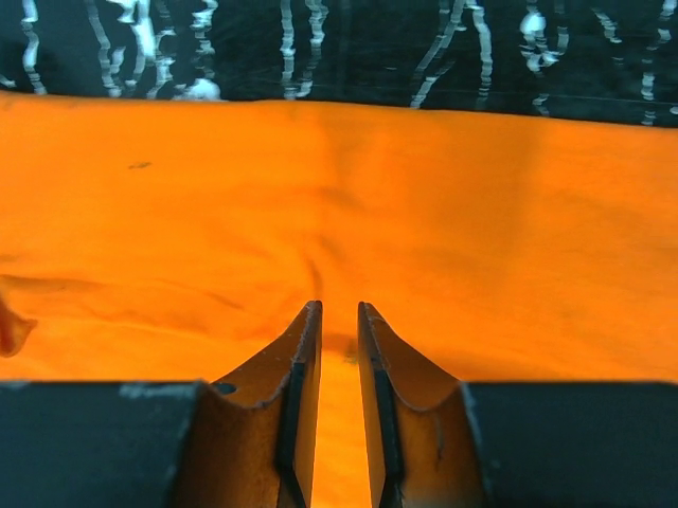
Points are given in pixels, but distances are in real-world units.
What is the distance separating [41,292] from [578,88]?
27.8cm

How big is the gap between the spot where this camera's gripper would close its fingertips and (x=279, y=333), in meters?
0.062

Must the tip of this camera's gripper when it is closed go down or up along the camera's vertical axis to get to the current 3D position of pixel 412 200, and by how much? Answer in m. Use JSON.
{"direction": "up", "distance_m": 0.043}

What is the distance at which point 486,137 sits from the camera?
0.515ft

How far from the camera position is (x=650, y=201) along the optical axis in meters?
0.148

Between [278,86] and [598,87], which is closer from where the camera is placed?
[598,87]

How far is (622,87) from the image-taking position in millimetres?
142

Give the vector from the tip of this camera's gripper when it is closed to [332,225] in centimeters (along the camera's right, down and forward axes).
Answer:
(-0.3, -3.3, 3.0)

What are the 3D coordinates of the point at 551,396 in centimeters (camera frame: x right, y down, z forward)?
(1.7, 1.1, 3.3)

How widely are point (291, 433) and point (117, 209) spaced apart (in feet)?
0.611

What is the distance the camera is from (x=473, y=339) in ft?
0.583

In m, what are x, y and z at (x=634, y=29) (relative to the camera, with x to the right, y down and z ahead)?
(0.097, -0.077, 0.137)

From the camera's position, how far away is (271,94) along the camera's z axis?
0.573 feet

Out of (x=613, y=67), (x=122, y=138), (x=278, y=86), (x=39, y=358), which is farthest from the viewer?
(x=39, y=358)

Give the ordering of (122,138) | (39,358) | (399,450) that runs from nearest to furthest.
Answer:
(399,450) → (122,138) → (39,358)

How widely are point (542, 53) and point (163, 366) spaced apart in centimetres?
23.0

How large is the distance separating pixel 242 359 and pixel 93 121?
137mm

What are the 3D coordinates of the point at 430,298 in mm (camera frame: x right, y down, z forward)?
(38, 17, 179)

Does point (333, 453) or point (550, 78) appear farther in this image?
point (333, 453)

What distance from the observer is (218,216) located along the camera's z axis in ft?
0.631

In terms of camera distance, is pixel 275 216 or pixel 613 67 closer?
pixel 613 67

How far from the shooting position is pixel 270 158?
0.178 meters

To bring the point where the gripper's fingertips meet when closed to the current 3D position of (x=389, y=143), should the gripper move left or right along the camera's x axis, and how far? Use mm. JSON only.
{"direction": "right", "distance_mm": 20}

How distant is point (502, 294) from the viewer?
171 millimetres

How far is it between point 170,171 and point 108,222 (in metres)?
0.045

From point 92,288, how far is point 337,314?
5.28 inches

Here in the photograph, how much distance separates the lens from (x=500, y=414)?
0.032 m
